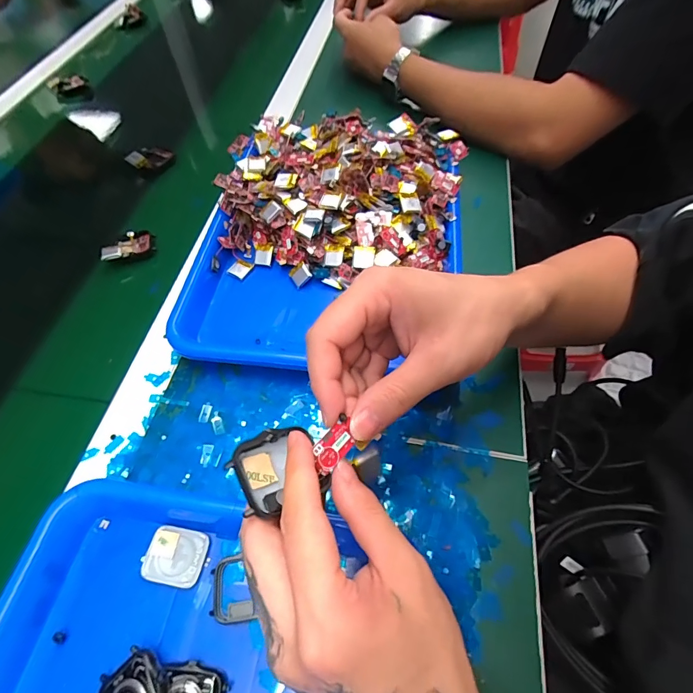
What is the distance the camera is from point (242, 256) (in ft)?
1.34

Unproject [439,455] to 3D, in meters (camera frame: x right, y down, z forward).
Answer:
(0.072, 0.084, 0.305)

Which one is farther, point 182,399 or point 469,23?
point 469,23

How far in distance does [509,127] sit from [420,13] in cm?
34.8

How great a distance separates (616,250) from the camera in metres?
0.31

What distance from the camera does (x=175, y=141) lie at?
4.056ft

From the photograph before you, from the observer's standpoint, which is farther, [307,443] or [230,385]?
[230,385]

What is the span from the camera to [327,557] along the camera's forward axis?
0.15 metres

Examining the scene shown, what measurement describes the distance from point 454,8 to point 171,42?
71.2 centimetres

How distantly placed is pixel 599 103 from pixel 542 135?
0.188ft

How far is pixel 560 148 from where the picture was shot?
18.17 inches

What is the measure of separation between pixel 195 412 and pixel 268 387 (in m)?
0.06

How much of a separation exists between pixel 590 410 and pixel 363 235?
344mm

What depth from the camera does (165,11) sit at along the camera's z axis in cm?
91.2

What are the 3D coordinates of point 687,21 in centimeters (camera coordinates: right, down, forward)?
(32.5, -30.9, 37.7)

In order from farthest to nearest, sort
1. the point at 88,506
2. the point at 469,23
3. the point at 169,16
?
the point at 169,16 → the point at 469,23 → the point at 88,506

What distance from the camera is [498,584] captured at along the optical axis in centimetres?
26.2

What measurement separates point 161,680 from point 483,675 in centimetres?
18.6

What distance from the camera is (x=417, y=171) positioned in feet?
1.32

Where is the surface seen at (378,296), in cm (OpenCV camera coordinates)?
(1.6, -2.5, 19.8)

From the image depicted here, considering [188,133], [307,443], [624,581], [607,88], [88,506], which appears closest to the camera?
[307,443]

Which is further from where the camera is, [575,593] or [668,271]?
[575,593]

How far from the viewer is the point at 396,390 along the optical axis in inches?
7.72
